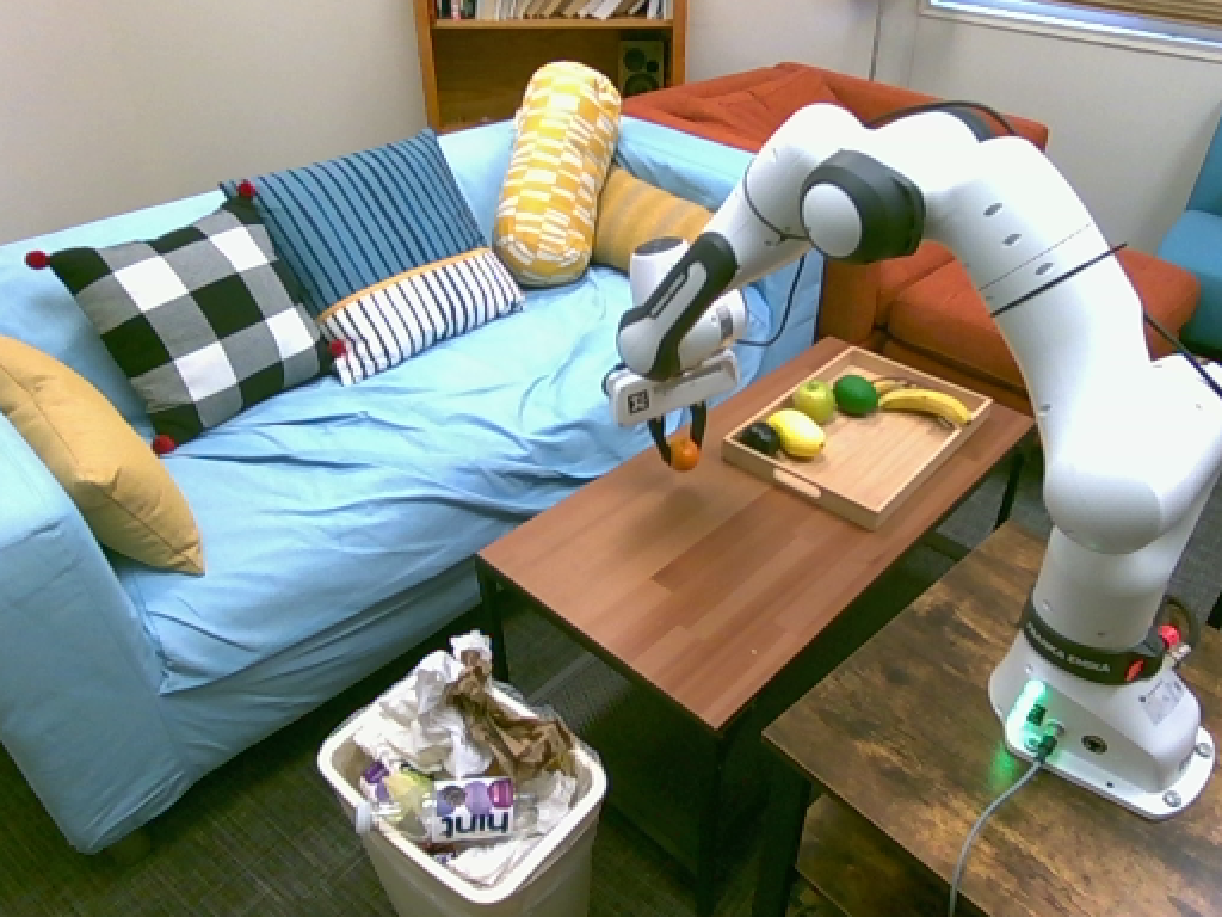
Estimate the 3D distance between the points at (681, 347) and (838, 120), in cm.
33.8
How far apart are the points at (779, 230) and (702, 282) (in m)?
0.108
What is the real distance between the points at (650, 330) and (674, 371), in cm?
6.1
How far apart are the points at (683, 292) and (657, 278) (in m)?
0.161
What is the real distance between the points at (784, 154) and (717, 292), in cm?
16.9
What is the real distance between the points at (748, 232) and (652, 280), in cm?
24.7
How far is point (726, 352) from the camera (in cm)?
135.6
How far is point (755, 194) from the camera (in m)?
0.997
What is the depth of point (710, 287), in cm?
105.5
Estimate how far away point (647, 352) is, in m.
1.157
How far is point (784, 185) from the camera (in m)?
0.974
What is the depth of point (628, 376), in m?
1.328
